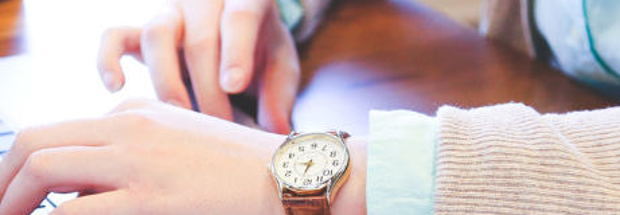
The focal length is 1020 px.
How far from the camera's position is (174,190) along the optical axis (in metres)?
0.56

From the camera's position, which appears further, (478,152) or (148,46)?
(148,46)

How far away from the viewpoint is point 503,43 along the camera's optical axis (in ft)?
3.23

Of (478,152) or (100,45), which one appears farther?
(100,45)

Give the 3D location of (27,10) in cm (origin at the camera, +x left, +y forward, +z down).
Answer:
(30, 106, -10)

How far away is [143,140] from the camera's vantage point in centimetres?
58

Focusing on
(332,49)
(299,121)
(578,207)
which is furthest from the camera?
(332,49)

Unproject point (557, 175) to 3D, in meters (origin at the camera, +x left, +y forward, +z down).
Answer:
(-0.13, 0.53, 0.04)

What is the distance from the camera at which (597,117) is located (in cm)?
57

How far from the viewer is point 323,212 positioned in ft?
1.80

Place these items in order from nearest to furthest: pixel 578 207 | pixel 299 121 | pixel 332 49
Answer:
pixel 578 207, pixel 299 121, pixel 332 49

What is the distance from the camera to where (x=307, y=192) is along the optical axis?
0.55 m

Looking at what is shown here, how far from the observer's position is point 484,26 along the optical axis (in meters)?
1.13

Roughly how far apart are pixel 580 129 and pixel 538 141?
0.03 m

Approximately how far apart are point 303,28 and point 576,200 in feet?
1.54

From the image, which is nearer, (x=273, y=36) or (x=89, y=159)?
(x=89, y=159)

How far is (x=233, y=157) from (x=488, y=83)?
0.35m

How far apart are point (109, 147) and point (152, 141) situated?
25 mm

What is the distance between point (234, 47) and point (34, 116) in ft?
0.54

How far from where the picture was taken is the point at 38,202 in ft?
1.80

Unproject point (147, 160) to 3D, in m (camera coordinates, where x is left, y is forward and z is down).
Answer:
(0.09, 0.57, 0.03)

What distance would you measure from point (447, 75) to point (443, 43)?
0.09m

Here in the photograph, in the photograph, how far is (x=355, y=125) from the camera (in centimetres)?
77
